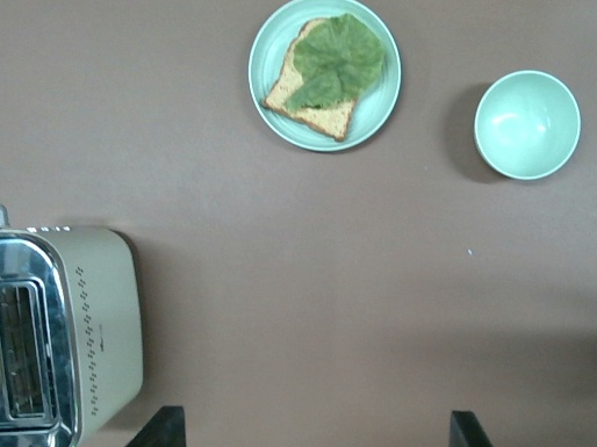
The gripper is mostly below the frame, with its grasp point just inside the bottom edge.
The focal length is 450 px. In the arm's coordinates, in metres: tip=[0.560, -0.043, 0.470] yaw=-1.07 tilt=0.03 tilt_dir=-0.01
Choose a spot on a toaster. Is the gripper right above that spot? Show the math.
Toaster: at (54, 341)
Going straight down, the gripper lands at: (334, 288)
Error right in the image ≈ -0.288 m
Error up in the image ≈ -0.030 m
Image right, in the arm's axes = (cos(yaw), sin(yaw)) = (cos(-1.07), sin(-1.07)) = (0.480, -0.877)
Image up, in the arm's axes = (-sin(yaw), cos(yaw)) = (0.877, 0.480)
Move = error right · image right + error up · image up = -0.288 · (0.480, -0.877) + (-0.030) · (0.877, 0.480) = (-0.165, 0.238) m
New position = tip + move = (0.560, -0.043) + (-0.165, 0.238) = (0.395, 0.195) m
Length of the move = √((-0.165)² + 0.238²) = 0.290 m
Lined up (within 0.02 m)? 0.290 ≥ 0.02, so no
